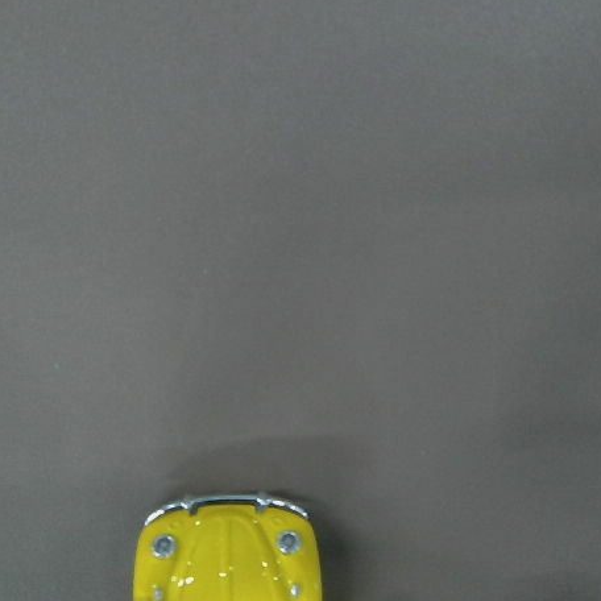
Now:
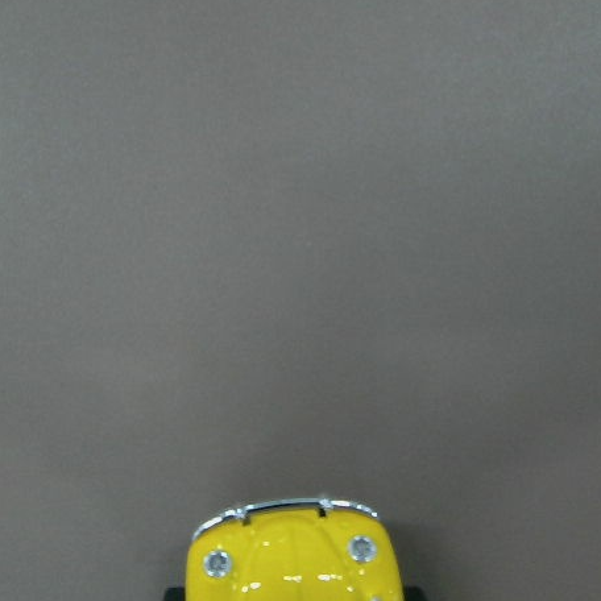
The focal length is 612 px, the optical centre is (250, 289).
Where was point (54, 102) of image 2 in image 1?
out of view
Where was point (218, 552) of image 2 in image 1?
moved
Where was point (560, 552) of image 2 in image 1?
out of view
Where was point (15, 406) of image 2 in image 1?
out of view
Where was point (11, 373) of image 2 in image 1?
out of view
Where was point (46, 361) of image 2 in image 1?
out of view
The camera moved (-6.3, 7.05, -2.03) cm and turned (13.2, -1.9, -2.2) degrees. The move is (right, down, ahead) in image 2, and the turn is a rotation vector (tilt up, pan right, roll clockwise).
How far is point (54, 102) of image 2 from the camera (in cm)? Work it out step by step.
Match in image 1: out of view, so can't triangulate
Depth by eye ≈ 18.0 cm
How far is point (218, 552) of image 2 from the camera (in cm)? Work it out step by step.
Match in image 1: it moved, so can't triangulate
Depth by eye ≈ 13.6 cm
